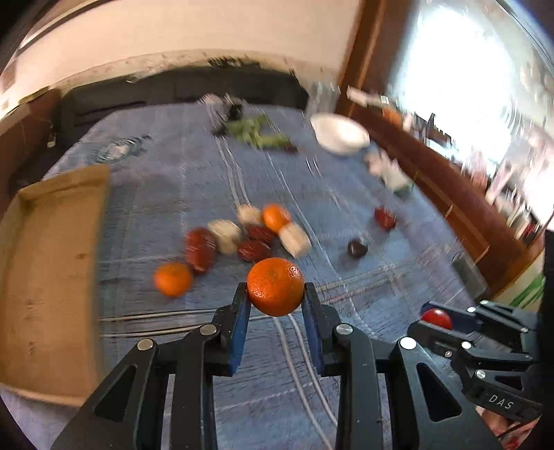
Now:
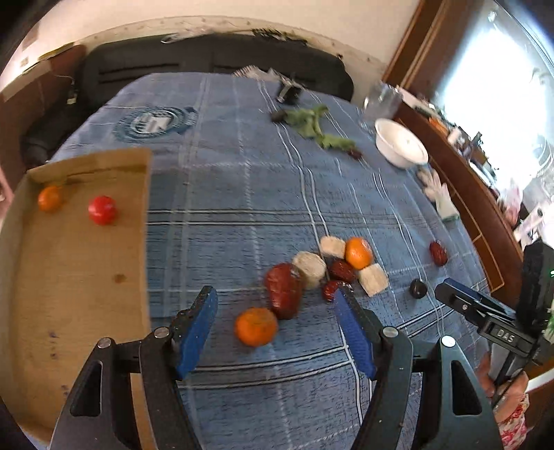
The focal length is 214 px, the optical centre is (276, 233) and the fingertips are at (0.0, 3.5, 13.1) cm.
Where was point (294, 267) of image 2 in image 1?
[208, 231]
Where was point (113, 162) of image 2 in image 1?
[81, 178]
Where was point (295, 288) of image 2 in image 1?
[208, 248]
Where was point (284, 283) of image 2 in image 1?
[197, 245]
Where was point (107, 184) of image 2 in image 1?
[77, 196]
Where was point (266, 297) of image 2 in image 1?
[186, 258]
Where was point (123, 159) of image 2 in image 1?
[88, 175]
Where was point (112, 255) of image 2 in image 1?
[76, 243]
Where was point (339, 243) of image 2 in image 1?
[256, 213]
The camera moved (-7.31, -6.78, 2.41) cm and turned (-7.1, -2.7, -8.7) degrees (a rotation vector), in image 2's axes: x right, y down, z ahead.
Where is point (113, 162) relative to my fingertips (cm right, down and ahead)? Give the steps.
In image 1: (81, 178)
Lens distortion: too large to triangulate
Depth by eye ≈ 18.3 cm
Right of the camera ≈ -18.9 cm
Down from the camera ≈ -8.2 cm
Offset = (right, down, depth) - fingertips = (-18.9, -8.2, 18.3) - (0.0, 3.5, 13.1) = (-18.9, -11.7, 5.2) cm
Between the fingers? no
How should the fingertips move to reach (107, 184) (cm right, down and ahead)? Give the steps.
In image 1: (77, 196)
Lens distortion: too large to triangulate
Depth by eye ≈ 19.2 cm
Right of the camera ≈ -20.4 cm
Down from the camera ≈ -5.9 cm
Offset = (right, down, depth) - fingertips = (-20.4, -5.9, 19.2) - (0.0, 3.5, 13.1) = (-20.4, -9.4, 6.1) cm
Between the fingers? no
